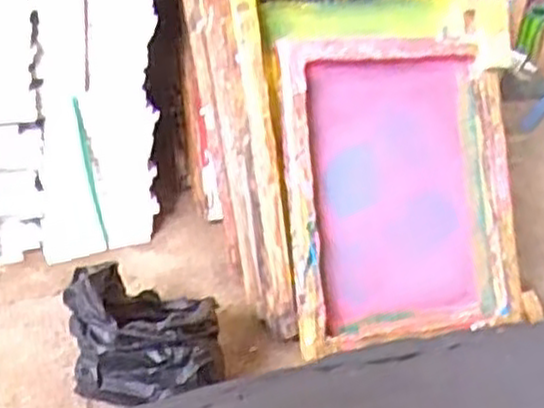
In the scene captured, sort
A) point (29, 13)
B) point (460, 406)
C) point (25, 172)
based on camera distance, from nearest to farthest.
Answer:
point (460, 406) < point (29, 13) < point (25, 172)

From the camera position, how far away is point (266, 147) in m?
0.905

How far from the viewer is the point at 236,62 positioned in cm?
88.2

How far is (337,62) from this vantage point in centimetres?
90.5

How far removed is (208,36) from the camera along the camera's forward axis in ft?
3.055

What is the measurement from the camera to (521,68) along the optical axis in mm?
1598

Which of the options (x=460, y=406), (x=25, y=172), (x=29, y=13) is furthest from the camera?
(x=25, y=172)

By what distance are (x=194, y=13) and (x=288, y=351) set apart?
0.433 meters

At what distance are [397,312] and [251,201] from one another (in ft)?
0.749

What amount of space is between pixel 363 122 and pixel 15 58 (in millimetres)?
420

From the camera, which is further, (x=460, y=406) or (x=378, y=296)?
(x=378, y=296)

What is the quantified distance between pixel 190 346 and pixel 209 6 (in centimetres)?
38.9

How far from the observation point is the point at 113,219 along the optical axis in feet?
3.515

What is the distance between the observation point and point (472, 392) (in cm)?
77.7

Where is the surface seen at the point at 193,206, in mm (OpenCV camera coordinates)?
(-121, 4, 1175)

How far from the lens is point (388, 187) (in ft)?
3.087

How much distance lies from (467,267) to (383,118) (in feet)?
0.704

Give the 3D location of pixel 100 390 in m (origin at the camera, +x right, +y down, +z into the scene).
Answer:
(-0.182, 0.198, 0.806)

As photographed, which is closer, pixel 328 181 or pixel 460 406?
pixel 460 406

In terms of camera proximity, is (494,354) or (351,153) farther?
(351,153)

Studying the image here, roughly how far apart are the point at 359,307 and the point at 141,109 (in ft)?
1.280

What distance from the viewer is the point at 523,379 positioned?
0.796 meters

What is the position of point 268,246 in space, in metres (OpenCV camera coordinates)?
(-0.004, 0.051, 0.919)
